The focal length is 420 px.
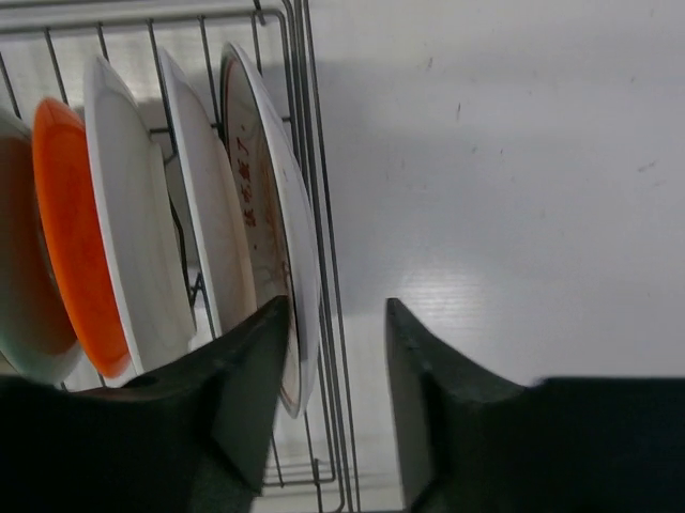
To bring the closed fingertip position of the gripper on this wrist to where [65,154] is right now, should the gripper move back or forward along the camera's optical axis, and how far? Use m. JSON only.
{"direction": "forward", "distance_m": 0.023}

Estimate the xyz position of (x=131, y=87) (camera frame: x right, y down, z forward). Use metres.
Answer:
(-0.139, -0.107, 0.261)

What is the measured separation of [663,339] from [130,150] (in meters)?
0.420

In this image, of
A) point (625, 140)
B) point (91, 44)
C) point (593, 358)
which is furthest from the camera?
point (593, 358)

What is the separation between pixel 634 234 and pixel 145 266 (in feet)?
1.111

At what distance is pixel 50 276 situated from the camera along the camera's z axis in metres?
0.189

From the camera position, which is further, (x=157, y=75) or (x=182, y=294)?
(x=157, y=75)

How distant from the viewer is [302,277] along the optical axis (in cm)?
15.1

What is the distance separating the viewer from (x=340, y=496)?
40.4cm

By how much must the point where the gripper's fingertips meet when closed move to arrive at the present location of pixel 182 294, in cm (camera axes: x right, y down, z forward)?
(-7.1, -0.2, 4.1)

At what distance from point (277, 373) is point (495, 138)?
236 mm

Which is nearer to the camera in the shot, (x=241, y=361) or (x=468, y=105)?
(x=241, y=361)

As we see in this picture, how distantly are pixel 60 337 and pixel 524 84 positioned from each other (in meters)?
0.307

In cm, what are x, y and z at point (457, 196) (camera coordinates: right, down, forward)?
(7.6, -4.3, 30.2)

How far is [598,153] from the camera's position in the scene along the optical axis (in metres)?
0.296

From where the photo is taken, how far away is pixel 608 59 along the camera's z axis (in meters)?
0.275

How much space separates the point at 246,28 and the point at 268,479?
0.372 m

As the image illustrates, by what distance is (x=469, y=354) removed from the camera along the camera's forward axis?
35.1cm

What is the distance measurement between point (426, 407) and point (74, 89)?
29.8 centimetres

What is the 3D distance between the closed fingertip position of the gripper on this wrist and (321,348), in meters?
0.196

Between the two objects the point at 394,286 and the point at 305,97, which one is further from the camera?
the point at 394,286

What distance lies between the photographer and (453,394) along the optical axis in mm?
66

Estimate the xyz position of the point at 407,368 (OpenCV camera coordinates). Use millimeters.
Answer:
(11, 23, 87)

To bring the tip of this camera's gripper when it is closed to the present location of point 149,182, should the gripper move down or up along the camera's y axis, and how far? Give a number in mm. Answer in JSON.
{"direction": "up", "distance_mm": 49}

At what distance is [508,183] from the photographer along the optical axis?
301 millimetres

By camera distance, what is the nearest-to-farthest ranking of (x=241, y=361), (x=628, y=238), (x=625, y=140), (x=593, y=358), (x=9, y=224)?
(x=241, y=361)
(x=9, y=224)
(x=625, y=140)
(x=628, y=238)
(x=593, y=358)

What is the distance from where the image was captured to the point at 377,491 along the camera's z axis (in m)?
0.403
